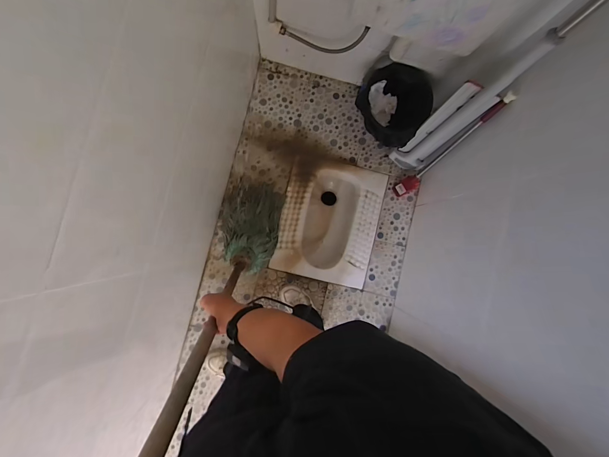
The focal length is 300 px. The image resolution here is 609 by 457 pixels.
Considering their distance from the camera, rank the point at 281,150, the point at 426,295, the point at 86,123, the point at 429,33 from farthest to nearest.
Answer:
the point at 281,150 > the point at 426,295 > the point at 429,33 > the point at 86,123

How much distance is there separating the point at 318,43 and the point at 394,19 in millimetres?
320

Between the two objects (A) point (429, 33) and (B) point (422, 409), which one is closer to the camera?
(B) point (422, 409)

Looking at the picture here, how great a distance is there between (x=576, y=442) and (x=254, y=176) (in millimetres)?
1127

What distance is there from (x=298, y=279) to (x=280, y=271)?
0.085 m

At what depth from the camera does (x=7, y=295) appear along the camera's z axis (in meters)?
0.345

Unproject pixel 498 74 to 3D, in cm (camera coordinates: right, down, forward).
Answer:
(50.9, -40.5, 78.3)

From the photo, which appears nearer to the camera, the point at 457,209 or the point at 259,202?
the point at 457,209

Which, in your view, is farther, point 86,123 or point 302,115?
point 302,115

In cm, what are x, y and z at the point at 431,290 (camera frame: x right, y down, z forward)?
(47.7, 23.5, 112.3)

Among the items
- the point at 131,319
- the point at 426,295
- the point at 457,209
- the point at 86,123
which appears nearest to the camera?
the point at 86,123

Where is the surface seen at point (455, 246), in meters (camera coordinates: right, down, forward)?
(0.511, 0.062, 1.011)

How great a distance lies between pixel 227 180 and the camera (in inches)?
47.70

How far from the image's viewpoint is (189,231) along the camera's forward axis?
0.973 meters

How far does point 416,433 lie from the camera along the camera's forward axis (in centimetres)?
27.9

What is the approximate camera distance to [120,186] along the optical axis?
1.644 ft

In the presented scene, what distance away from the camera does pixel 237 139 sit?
3.927 feet

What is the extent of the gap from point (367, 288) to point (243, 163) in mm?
726

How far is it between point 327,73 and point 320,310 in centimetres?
100.4

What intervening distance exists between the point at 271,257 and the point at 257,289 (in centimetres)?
14.3

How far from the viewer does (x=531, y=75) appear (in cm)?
75.1

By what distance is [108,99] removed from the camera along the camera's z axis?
42.2cm

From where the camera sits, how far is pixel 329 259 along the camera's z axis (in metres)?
1.292
